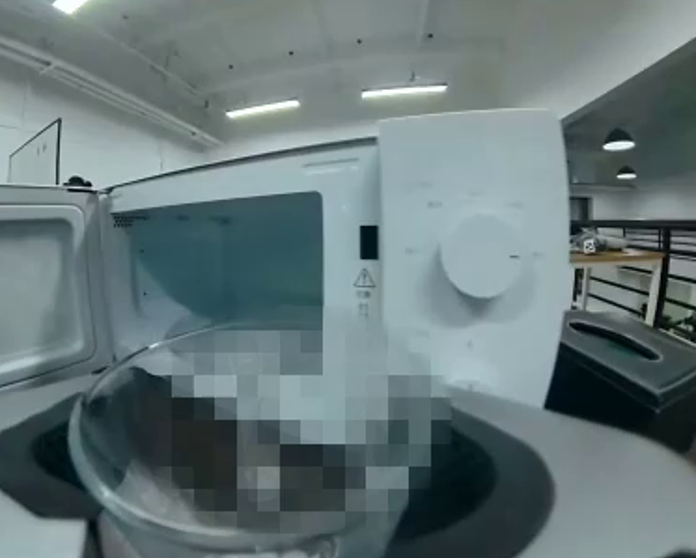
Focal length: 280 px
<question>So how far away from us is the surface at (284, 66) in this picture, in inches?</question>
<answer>154 in</answer>
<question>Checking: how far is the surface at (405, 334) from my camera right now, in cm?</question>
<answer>16 cm</answer>
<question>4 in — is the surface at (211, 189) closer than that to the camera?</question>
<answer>No</answer>
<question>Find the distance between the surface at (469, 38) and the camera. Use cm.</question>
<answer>347 cm</answer>
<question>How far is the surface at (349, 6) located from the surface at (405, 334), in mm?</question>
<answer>4350 mm</answer>
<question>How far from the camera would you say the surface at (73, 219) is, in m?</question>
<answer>0.22 m</answer>
